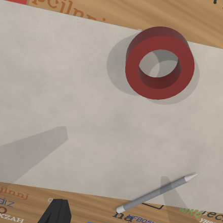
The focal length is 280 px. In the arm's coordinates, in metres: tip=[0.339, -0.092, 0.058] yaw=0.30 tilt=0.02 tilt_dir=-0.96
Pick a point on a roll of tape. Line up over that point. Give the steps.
Roll of tape: at (168, 81)
Spot straight below the gripper: (146, 70)
Gap right in the image ≈ 0.017 m
Gap up in the image ≈ -0.004 m
Image right, in the arm's axes = (cos(yaw), sin(yaw)) = (cos(0.30), sin(0.30)) = (0.955, 0.296)
Image up, in the arm's axes = (-sin(yaw), cos(yaw)) = (-0.296, 0.955)
Move = gap right * image right + gap up * image up = 0.017 * (0.955, 0.296) + (-0.004) * (-0.296, 0.955) = (0.017, 0.001) m
New position = tip + move = (0.339, -0.092) + (0.017, 0.001) = (0.356, -0.091) m
Distance to move = sqrt(0.017^2 + 0.001^2) = 0.017 m
Lined up already (within 0.02 m)? 0.017 < 0.02, so yes
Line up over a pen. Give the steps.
Pen: at (155, 193)
Spot straight below the gripper: (146, 70)
Gap right in the image ≈ 0.013 m
Gap up in the image ≈ -0.150 m
Image right, in the arm's axes = (cos(yaw), sin(yaw)) = (cos(0.30), sin(0.30)) = (0.955, 0.296)
Image up, in the arm's axes = (-sin(yaw), cos(yaw)) = (-0.296, 0.955)
Move = gap right * image right + gap up * image up = 0.013 * (0.955, 0.296) + (-0.150) * (-0.296, 0.955) = (0.057, -0.139) m
New position = tip + move = (0.339, -0.092) + (0.057, -0.139) = (0.396, -0.231) m
Distance to move = sqrt(0.057^2 + (-0.139)^2) = 0.150 m
Lined up already (within 0.02 m)? 0.150 >= 0.02, so no
